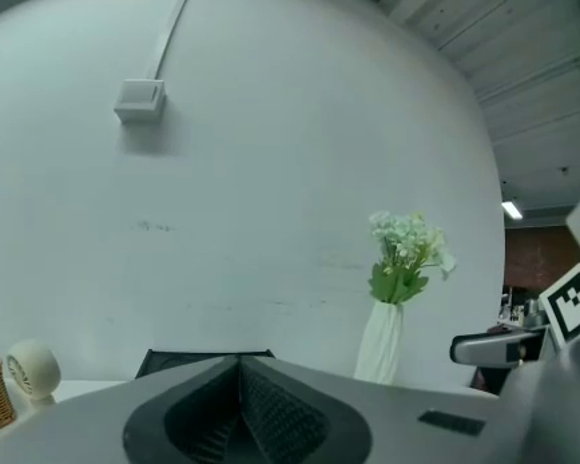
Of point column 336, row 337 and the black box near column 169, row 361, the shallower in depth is the black box near column 169, row 361.
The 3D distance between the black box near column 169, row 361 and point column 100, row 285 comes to 20.0 cm.
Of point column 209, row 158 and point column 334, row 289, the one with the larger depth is point column 334, row 289.
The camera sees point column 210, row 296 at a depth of 35.1 cm.
